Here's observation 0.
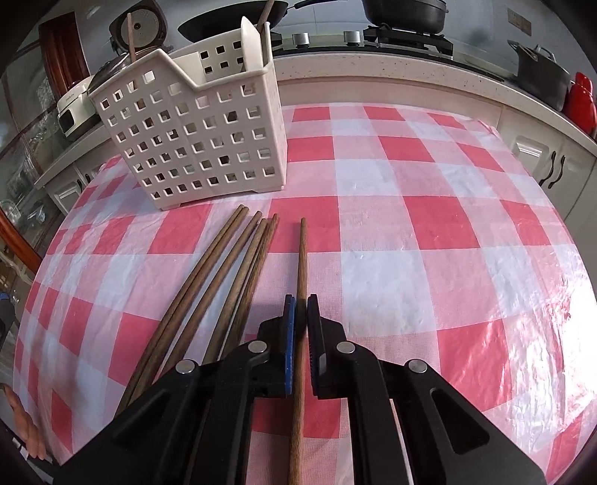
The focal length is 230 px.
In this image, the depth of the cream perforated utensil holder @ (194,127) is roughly 14.4 cm.
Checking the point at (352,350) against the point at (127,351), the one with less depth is the point at (352,350).
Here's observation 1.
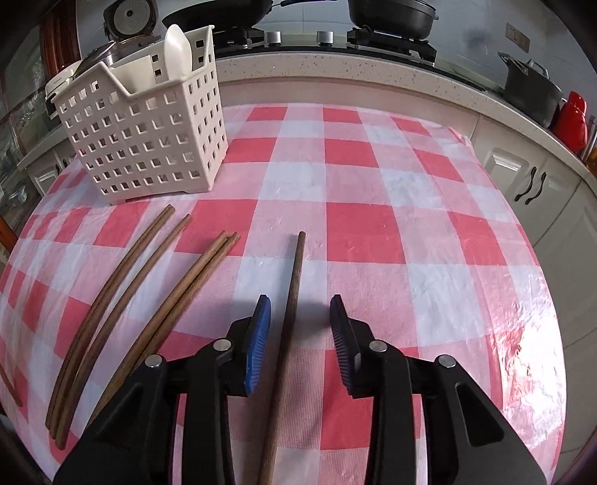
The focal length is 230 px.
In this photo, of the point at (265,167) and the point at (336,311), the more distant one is the point at (265,167).
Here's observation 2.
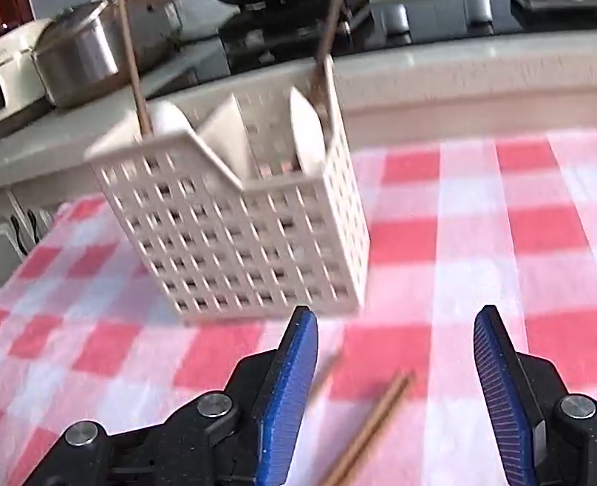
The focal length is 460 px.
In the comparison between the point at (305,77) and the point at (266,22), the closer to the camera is the point at (305,77).
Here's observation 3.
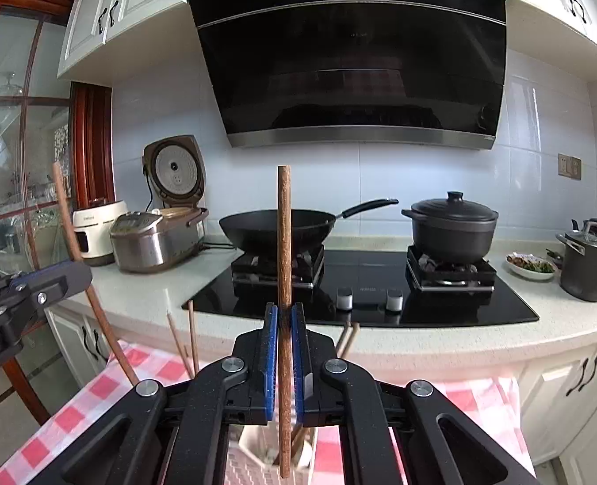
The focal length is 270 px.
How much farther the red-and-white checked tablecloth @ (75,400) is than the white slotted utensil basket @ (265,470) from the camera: 12.6 cm.
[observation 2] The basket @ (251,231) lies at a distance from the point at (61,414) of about 21.4 cm.
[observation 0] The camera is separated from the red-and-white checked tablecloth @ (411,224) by 16.2 cm.
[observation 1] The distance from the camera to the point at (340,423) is 9.2 cm.
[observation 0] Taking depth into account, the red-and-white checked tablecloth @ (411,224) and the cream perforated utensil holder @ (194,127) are 18.1 cm apart.
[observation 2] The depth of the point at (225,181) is 25.1 cm.
